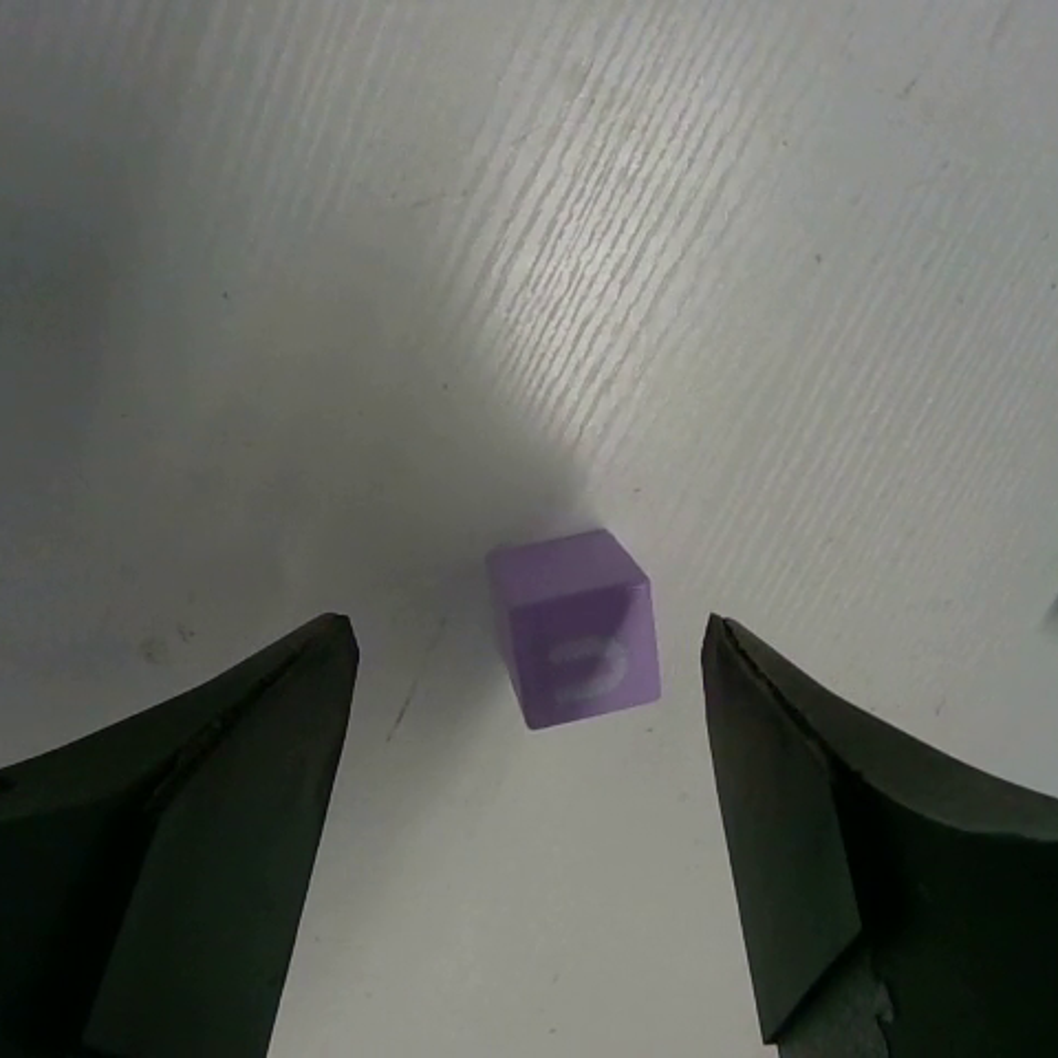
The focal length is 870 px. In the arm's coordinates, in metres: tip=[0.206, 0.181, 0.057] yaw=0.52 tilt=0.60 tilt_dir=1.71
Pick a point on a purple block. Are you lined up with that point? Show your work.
Purple block: at (574, 611)
Where the gripper would land if lowered straight down: (493, 571)
Error right in the image: about 0.014 m
Error up in the image: about -0.004 m
Image right, in the arm's axes = (cos(yaw), sin(yaw)) = (cos(0.52), sin(0.52)) = (0.868, 0.497)
Image up, in the arm's axes = (-sin(yaw), cos(yaw)) = (-0.497, 0.868)
Move = error right * image right + error up * image up = 0.014 * (0.868, 0.497) + (-0.004) * (-0.497, 0.868) = (0.014, 0.003) m
New position = tip + move = (0.206, 0.181) + (0.014, 0.003) = (0.220, 0.184) m
Distance to move = sqrt(0.014^2 + 0.003^2) = 0.014 m
Lined up (within 0.02 m)? 0.014 < 0.02, so yes
